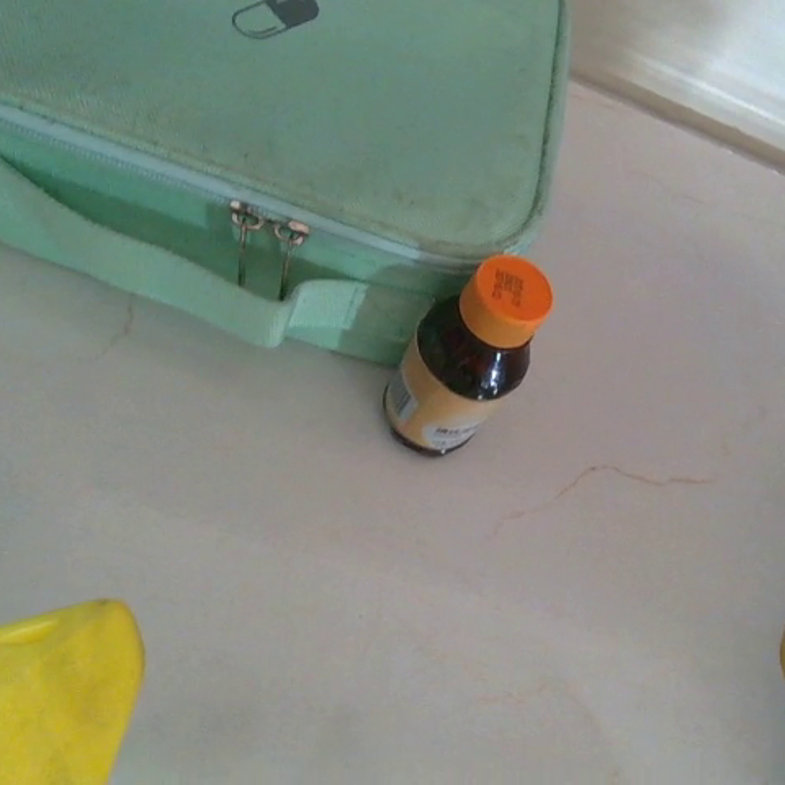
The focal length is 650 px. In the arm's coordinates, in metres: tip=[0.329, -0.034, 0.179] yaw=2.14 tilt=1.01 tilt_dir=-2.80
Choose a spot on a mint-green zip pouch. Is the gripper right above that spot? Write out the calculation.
Mint-green zip pouch: at (254, 115)
Going straight down, the gripper lands at: (305, 707)
Gap right in the image ≈ -0.050 m
Gap up in the image ≈ 0.185 m
Image right, in the arm's axes = (cos(yaw), sin(yaw)) = (cos(2.14), sin(2.14)) = (-0.539, 0.842)
Image up, in the arm's axes = (-sin(yaw), cos(yaw)) = (-0.842, -0.539)
Move = gap right × image right + gap up × image up = -0.050 × (-0.539, 0.842) + 0.185 × (-0.842, -0.539) = (-0.129, -0.142) m
Target = tip + move = (0.329, -0.034) + (-0.129, -0.142) = (0.200, -0.176) m
Distance to move = √((-0.129)² + (-0.142)²) = 0.192 m
Lined up (within 0.02 m)? 0.192 ≥ 0.02, so no
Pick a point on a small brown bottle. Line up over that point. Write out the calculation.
Small brown bottle: at (465, 362)
Going straight down, the gripper lands at: (305, 707)
Gap right in the image ≈ 0.035 m
Gap up in the image ≈ 0.107 m
Image right, in the arm's axes = (cos(yaw), sin(yaw)) = (cos(2.14), sin(2.14)) = (-0.539, 0.842)
Image up, in the arm's axes = (-sin(yaw), cos(yaw)) = (-0.842, -0.539)
Move = gap right × image right + gap up × image up = 0.035 × (-0.539, 0.842) + 0.107 × (-0.842, -0.539) = (-0.109, -0.028) m
Target = tip + move = (0.329, -0.034) + (-0.109, -0.028) = (0.220, -0.062) m
Distance to move = √((-0.109)² + (-0.028)²) = 0.113 m
Lined up already (within 0.02 m)? 0.113 ≥ 0.02, so no
